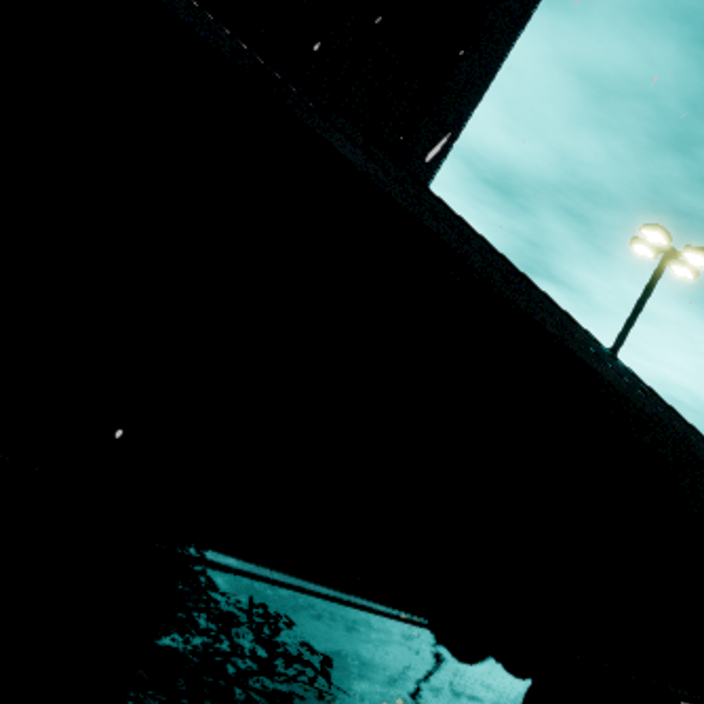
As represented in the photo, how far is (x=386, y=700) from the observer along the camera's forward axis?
671cm

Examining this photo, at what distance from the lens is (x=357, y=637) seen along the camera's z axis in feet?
26.1

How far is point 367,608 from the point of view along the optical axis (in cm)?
900

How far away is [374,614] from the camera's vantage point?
9.07 meters
